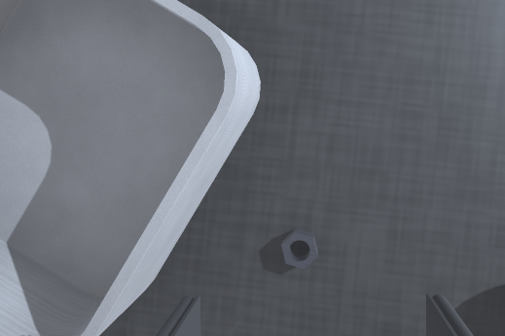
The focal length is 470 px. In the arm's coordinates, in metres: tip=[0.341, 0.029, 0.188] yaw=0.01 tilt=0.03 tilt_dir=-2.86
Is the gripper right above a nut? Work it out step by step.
Nut: pixel (297, 258)
Spot straight below the gripper: (318, 241)
Gap right in the picture ≈ -0.011 m
Gap up in the picture ≈ -0.007 m
Picture right, in the arm's axes = (cos(yaw), sin(yaw)) = (cos(0.01), sin(0.01)) = (1.000, 0.010)
Picture up, in the arm's axes = (-sin(yaw), cos(yaw)) = (-0.010, 1.000)
Move = gap right × picture right + gap up × picture up = -0.011 × (1.000, 0.010) + (-0.007) × (-0.010, 1.000) = (-0.011, -0.007) m
Target = tip + move = (0.341, 0.029) + (-0.011, -0.007) = (0.330, 0.022) m
Length of the move = √((-0.011)² + (-0.007)²) = 0.013 m
Lined up (within 0.02 m)? 0.013 < 0.02, so yes
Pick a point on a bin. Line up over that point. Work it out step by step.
Bin: pixel (99, 131)
Spot straight below the gripper: (318, 241)
Gap right in the picture ≈ -0.109 m
Gap up in the picture ≈ 0.056 m
Picture right, in the arm's axes = (cos(yaw), sin(yaw)) = (cos(0.01), sin(0.01)) = (1.000, 0.010)
Picture up, in the arm's axes = (-sin(yaw), cos(yaw)) = (-0.010, 1.000)
Move = gap right × picture right + gap up × picture up = -0.109 × (1.000, 0.010) + 0.056 × (-0.010, 1.000) = (-0.110, 0.055) m
Target = tip + move = (0.341, 0.029) + (-0.110, 0.055) = (0.231, 0.084) m
Length of the move = √((-0.110)² + 0.055²) = 0.123 m
Lined up before the move (within 0.02 m)? 0.123 ≥ 0.02, so no
